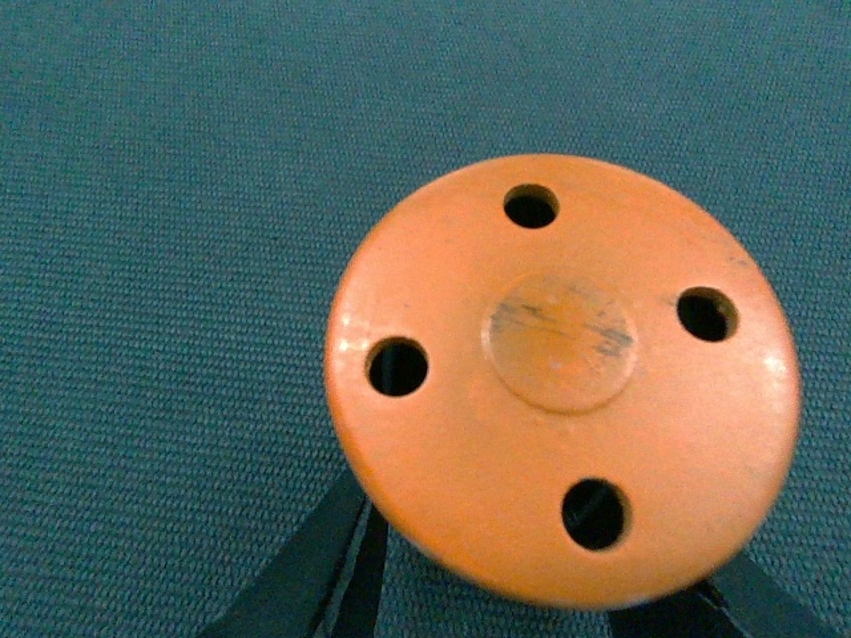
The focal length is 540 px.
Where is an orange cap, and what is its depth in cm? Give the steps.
Position in the image: (563, 382)
Edges: (346, 272), (780, 489)
Size in the image = sqrt((780 - 346)^2 + (489 - 272)^2) = 485 px
True size: about 5.7 cm
Distance = focal length * true size / size in the image = 540 * 5.7 / 485 = 6.3 cm
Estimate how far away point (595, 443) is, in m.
0.06
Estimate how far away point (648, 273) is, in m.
0.07
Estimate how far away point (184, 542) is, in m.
0.12
